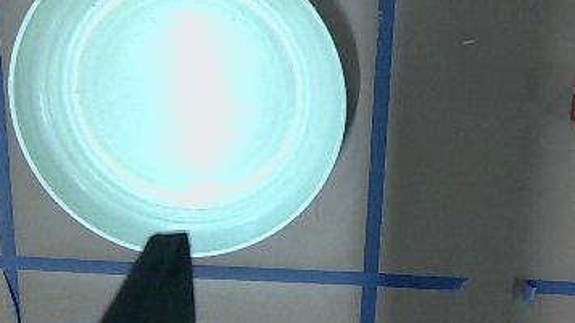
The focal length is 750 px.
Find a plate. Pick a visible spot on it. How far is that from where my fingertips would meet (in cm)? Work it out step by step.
Where the fingertips would meet: at (416, 251), depth: about 15.9 cm
Plate: at (179, 84), depth: about 45.7 cm
Forward = object depth - fingertip depth = 45.7 - 15.9 = 29.8 cm
Right of the fingertips: about -12.3 cm
Down from the fingertips: about -2.9 cm
Distance = sqrt(forward^2 + right^2 + down^2) = sqrt(29.8^2 + (-12.3)^2 + (-2.9)^2) = 32.4 cm
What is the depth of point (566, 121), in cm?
46.8
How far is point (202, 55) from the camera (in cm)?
45.3
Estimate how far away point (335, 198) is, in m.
0.482
